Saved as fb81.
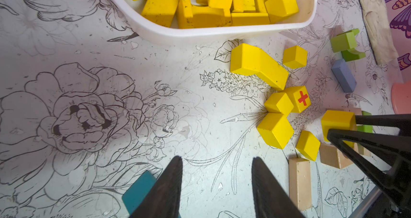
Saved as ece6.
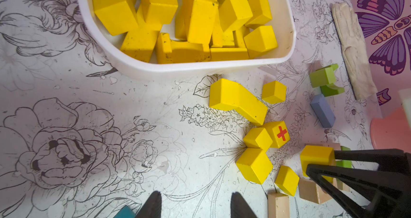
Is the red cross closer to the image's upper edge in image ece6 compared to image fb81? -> no
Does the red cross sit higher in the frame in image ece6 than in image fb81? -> no
